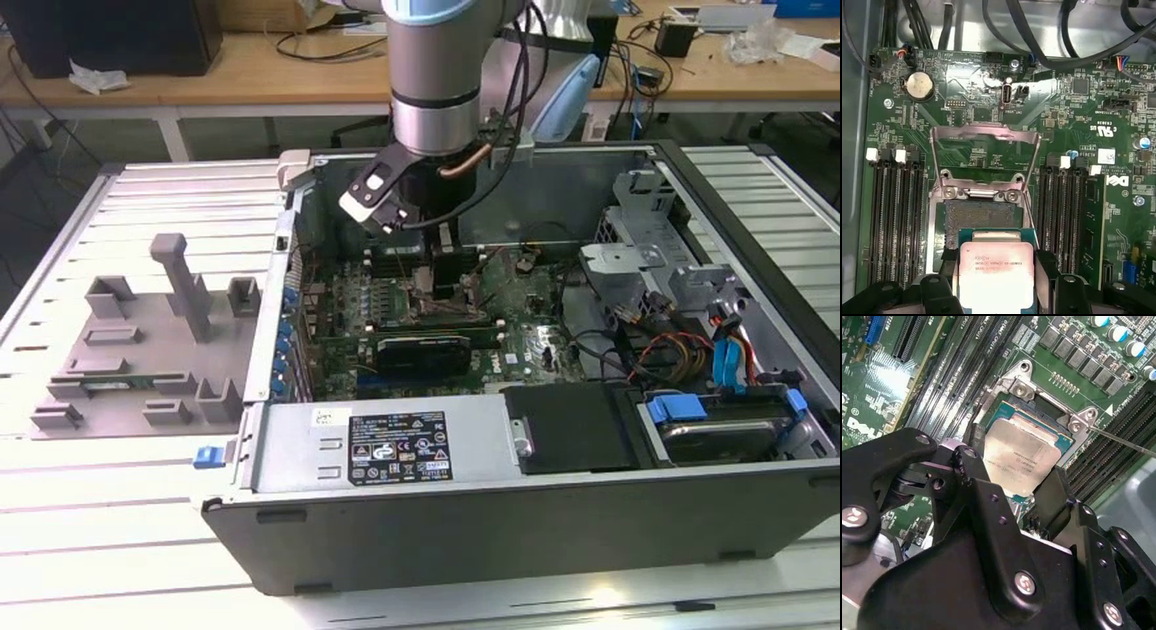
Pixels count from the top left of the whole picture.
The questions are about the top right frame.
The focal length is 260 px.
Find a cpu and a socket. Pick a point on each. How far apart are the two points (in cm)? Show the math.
Cpu: at (996, 271), depth ≈ 15.1 cm
Socket: at (981, 219), depth ≈ 19.4 cm
Gap across the image ≈ 2.2 cm
Depth gap = 19.4 - 15.1 = 4.3 cm
Distance = √(gap across the image² + depth gap²) = √(2.2² + 4.3²) = 4.8 cm
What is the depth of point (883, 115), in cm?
19.9
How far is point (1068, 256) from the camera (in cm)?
19.4
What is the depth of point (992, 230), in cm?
16.0
